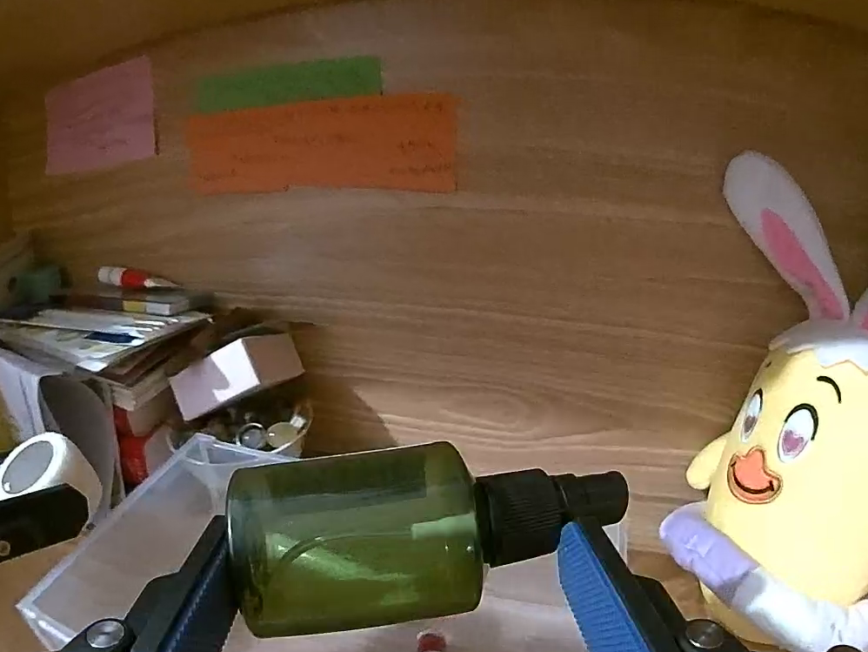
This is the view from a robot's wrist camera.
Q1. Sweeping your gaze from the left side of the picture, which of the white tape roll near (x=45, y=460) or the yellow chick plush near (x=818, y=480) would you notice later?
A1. the yellow chick plush

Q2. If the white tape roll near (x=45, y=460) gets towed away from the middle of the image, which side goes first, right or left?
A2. left

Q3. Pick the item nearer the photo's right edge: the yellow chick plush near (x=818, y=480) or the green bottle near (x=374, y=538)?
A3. the yellow chick plush

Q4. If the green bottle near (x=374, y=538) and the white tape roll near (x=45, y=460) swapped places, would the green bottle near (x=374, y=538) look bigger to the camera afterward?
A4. no

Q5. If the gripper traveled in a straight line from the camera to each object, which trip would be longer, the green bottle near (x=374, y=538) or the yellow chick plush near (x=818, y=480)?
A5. the yellow chick plush

